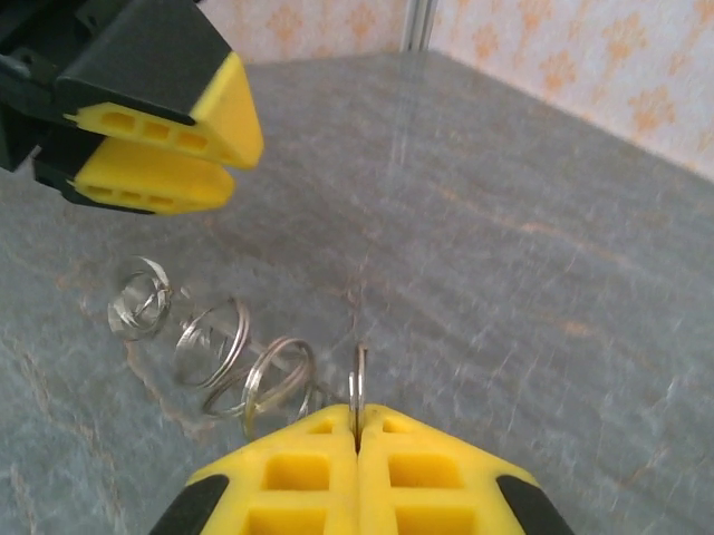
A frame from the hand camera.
How far back from the lens is the point at (529, 103)?
[A] 549.0 cm [B] 61.0 cm [C] 264.0 cm [D] 126.9 cm
[B] 61.0 cm
How far back from the lens is the point at (105, 344)?
[A] 13.6 cm [B] 23.9 cm [C] 7.8 cm
[B] 23.9 cm
How far back from the lens is the point at (321, 240)?
[A] 55.0 cm [B] 32.9 cm
[B] 32.9 cm
How far back from the lens is the point at (446, 477)?
[A] 4.2 cm [B] 7.1 cm [C] 2.5 cm [D] 12.1 cm
[B] 7.1 cm
How far back from the lens is the point at (611, 460)?
[A] 43.1 cm [B] 21.9 cm [C] 30.8 cm
[B] 21.9 cm
